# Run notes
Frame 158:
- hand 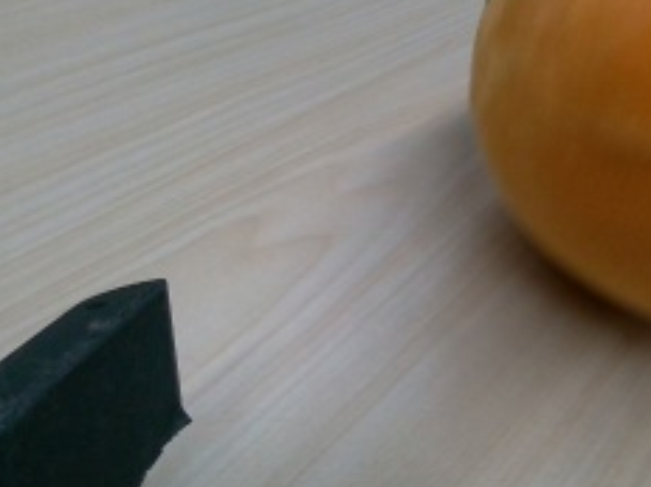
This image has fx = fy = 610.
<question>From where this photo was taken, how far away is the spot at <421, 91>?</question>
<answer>0.251 metres</answer>
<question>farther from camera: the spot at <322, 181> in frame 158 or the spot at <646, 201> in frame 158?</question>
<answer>the spot at <322, 181> in frame 158</answer>
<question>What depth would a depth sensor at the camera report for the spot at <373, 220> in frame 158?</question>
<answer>0.194 metres</answer>
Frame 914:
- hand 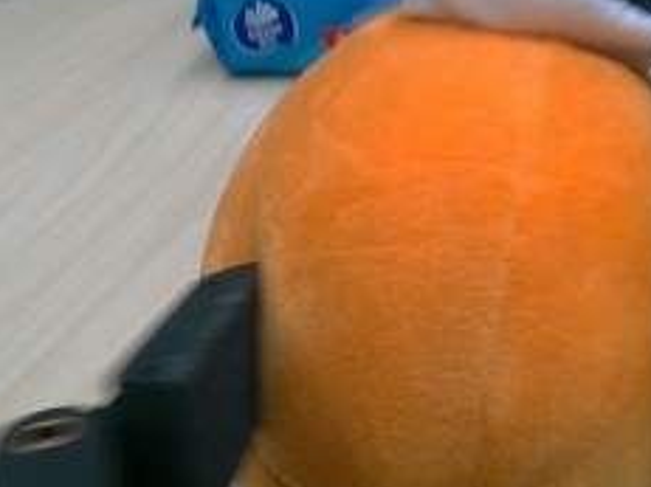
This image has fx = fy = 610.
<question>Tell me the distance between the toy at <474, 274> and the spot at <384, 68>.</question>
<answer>0.035 metres</answer>
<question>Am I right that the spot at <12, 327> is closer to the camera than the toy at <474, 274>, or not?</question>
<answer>no</answer>
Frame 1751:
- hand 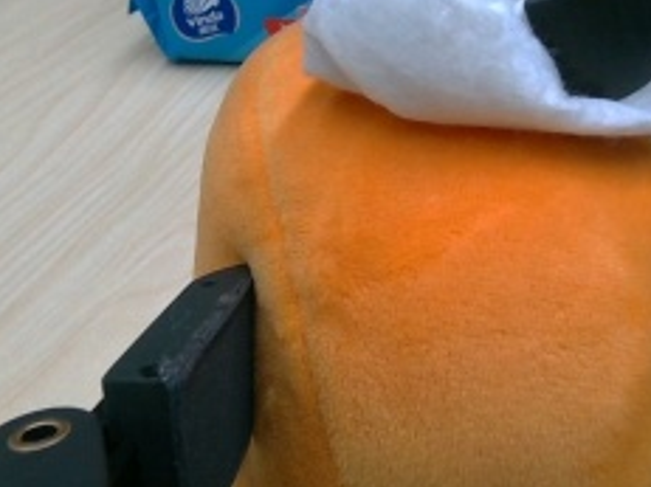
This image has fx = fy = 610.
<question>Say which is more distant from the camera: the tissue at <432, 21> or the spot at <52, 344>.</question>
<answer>the spot at <52, 344></answer>
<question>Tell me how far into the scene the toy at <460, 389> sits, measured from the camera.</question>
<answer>0.067 metres</answer>
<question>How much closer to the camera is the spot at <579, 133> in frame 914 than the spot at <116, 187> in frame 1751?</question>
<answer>0.200 metres</answer>
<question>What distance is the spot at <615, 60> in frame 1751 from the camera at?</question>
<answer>0.075 metres</answer>
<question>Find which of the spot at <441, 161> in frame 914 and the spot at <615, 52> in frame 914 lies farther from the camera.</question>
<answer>the spot at <615, 52> in frame 914</answer>
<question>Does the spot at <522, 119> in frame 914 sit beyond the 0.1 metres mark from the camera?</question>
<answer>no</answer>
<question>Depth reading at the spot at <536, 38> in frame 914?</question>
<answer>0.103 metres</answer>
